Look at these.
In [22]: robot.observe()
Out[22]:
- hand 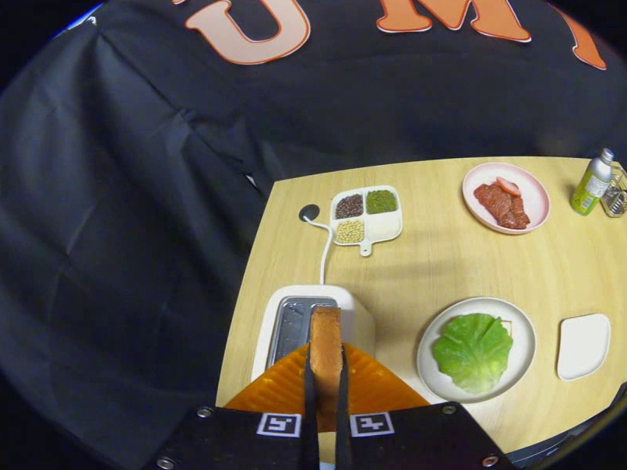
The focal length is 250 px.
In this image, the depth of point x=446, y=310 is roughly 35 centimeters.
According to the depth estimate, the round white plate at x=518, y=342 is 28 centimeters from the camera.
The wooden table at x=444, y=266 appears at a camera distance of 44 centimeters.
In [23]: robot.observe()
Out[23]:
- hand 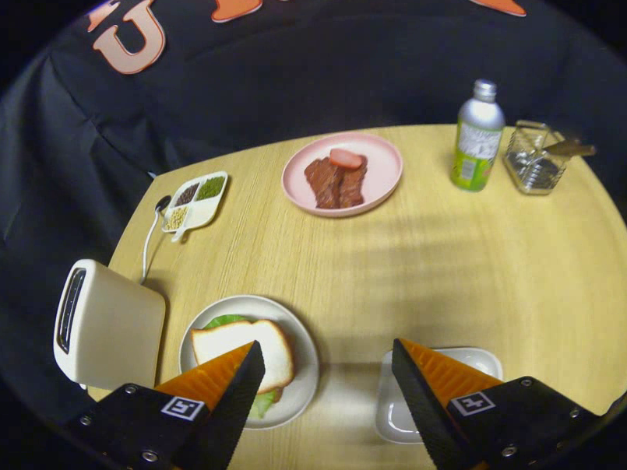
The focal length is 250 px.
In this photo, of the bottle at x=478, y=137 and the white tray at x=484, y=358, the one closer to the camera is the white tray.
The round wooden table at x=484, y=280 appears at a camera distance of 26 centimeters.
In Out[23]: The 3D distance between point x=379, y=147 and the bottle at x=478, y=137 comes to 22 centimeters.
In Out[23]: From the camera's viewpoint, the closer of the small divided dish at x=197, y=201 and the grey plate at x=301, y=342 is the grey plate.
